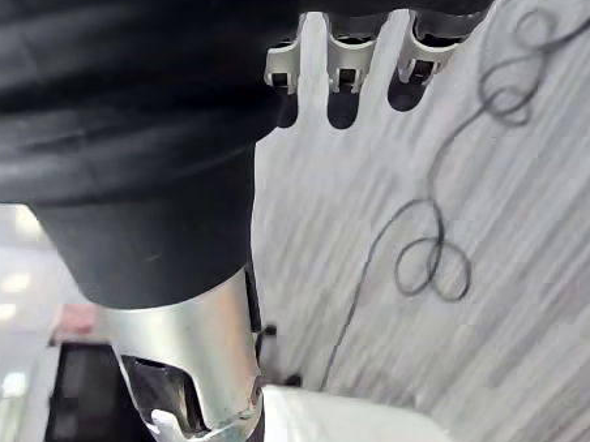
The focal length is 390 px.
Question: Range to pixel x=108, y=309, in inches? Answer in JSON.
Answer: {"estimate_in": 2.9}

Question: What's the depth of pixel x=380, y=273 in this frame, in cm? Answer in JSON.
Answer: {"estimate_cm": 112.3}

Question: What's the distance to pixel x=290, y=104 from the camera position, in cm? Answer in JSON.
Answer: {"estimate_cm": 17.2}

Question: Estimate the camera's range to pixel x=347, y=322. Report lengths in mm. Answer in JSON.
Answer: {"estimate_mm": 1248}

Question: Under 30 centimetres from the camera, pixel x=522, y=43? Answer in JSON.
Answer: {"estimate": false}

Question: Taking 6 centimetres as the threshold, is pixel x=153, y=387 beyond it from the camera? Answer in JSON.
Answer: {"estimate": true}

